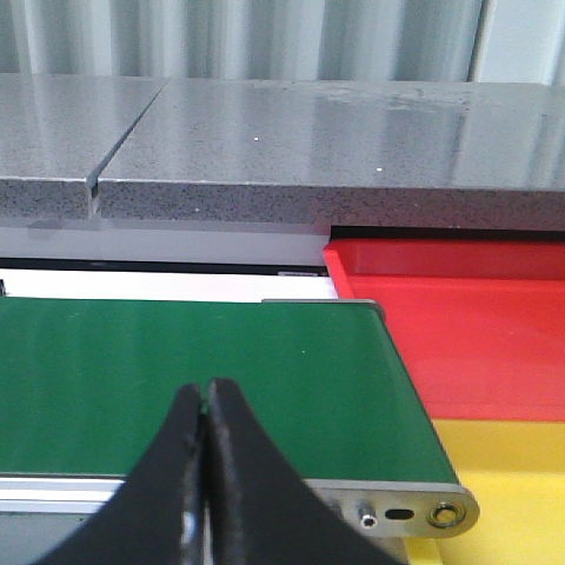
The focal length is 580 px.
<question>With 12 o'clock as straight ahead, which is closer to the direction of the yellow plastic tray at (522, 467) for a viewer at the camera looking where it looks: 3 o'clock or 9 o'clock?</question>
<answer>3 o'clock</answer>
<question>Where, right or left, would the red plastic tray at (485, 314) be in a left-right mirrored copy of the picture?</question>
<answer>left</answer>
